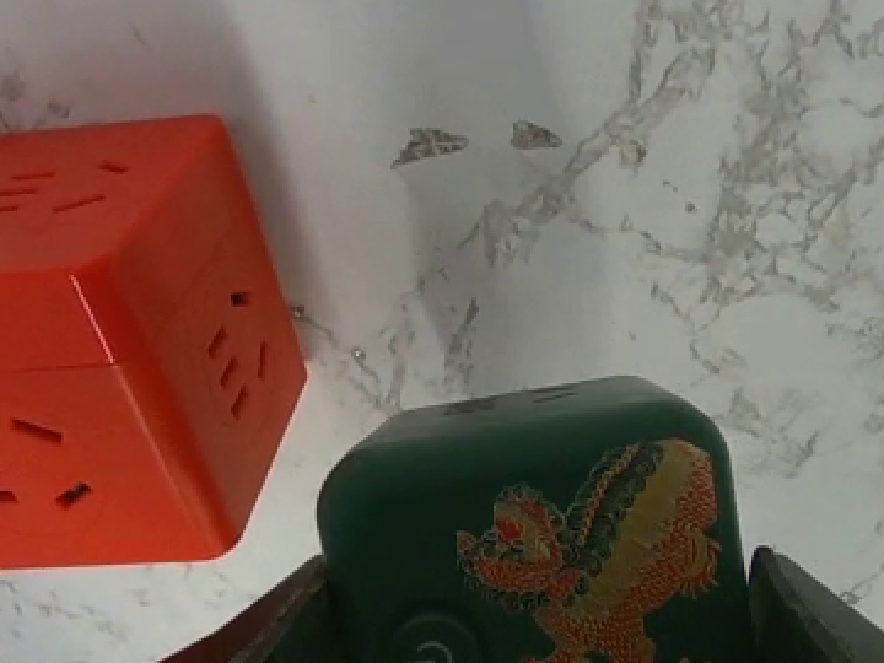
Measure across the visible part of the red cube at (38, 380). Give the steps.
Real size ≈ 8.0 cm
Edge pixels: (14, 132), (57, 565)
Apparent size = sqrt((57 - 14)^2 + (565 - 132)^2) = 435 px
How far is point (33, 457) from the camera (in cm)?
15.4
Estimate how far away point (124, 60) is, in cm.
17.3
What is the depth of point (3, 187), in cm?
15.9
